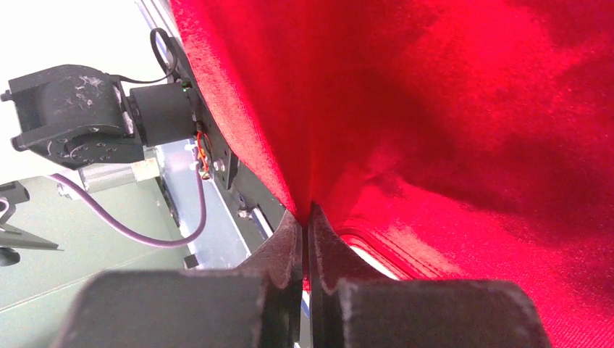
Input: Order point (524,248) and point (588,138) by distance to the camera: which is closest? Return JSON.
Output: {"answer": "point (588,138)"}
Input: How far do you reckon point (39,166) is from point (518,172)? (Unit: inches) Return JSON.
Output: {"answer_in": 13.6}
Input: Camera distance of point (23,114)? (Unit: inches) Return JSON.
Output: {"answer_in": 9.9}
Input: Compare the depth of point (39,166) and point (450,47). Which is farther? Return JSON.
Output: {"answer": "point (39,166)"}
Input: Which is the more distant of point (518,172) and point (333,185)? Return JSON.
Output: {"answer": "point (333,185)"}
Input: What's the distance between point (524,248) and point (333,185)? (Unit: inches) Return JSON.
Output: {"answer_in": 3.1}
